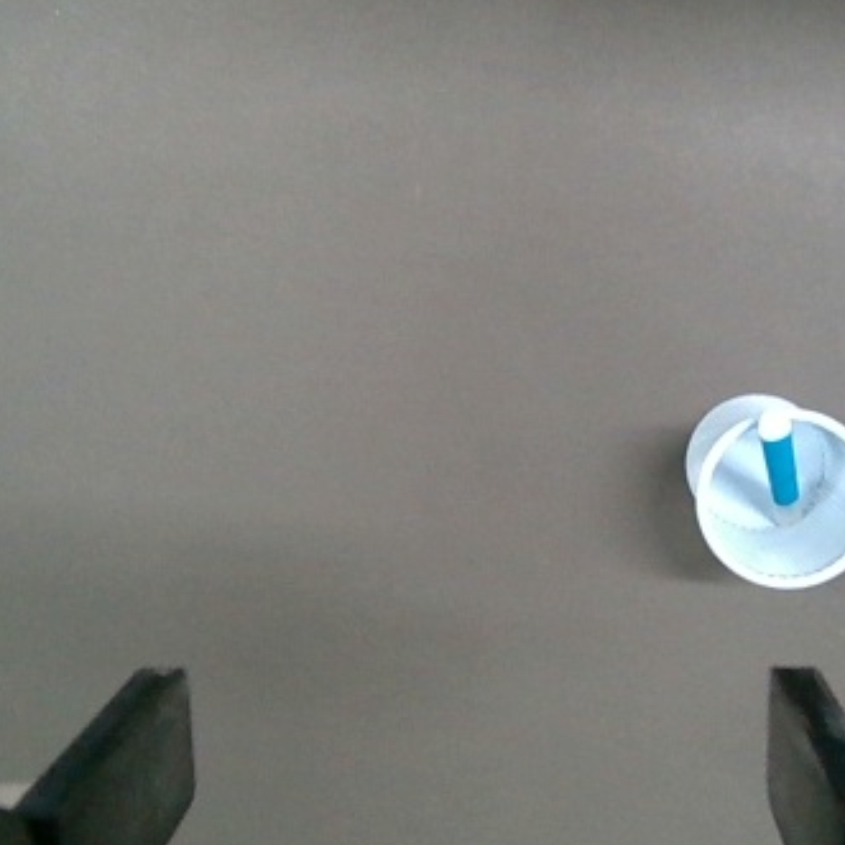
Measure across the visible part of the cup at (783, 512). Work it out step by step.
Physical size ~ 9.6 cm
Opposite edges: (783, 402), (783, 588)
Apparent size = 588 - 402 = 186 px
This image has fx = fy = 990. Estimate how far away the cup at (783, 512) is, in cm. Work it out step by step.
Depth = focal length * physical size / apparent size = 990 * 9.6 / 186 = 51.1 cm
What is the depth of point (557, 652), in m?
0.603
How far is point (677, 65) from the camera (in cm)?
56.9
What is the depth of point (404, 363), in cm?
59.3
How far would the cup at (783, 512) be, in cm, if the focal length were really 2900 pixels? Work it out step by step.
Depth = focal length * physical size / apparent size = 2900 * 9.6 / 186 = 149.7 cm
